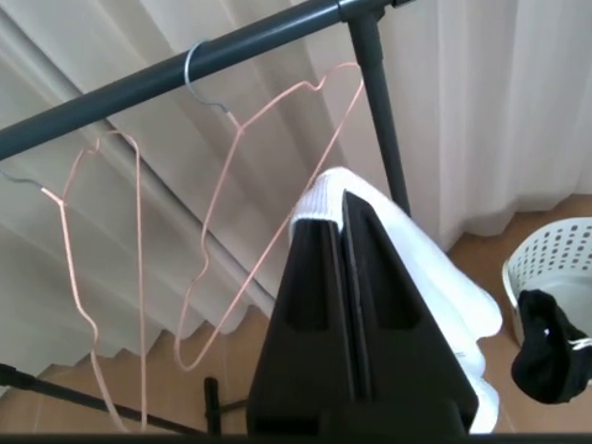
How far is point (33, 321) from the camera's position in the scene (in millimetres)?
1288

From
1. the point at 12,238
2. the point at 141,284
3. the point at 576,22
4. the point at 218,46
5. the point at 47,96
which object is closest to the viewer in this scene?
the point at 218,46

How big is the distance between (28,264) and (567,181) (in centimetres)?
163.9

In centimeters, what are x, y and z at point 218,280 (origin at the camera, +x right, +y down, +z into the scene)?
(-25.4, 19.5, 133.2)

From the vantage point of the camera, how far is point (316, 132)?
0.916 metres

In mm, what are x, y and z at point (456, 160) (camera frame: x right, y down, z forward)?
(440, -166, 1079)

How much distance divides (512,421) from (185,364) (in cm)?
113.8

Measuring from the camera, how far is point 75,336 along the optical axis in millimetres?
1409

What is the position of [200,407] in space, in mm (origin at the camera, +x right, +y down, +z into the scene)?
(-343, 669, 1440)

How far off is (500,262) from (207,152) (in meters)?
1.067

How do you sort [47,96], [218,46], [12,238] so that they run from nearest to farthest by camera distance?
[218,46] → [47,96] → [12,238]

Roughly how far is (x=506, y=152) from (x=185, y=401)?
4.437 ft

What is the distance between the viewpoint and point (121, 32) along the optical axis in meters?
0.688

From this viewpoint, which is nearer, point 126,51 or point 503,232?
point 126,51

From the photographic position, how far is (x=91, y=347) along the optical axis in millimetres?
1486

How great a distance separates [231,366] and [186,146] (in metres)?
0.925

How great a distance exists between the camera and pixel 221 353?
153.1 centimetres

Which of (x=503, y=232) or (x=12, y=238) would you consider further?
(x=503, y=232)

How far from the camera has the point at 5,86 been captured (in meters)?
0.709

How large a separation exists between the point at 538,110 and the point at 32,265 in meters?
1.403

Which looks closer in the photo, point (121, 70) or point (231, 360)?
point (121, 70)

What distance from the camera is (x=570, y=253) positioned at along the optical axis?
1120mm

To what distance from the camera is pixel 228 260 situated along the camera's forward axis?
1143 mm
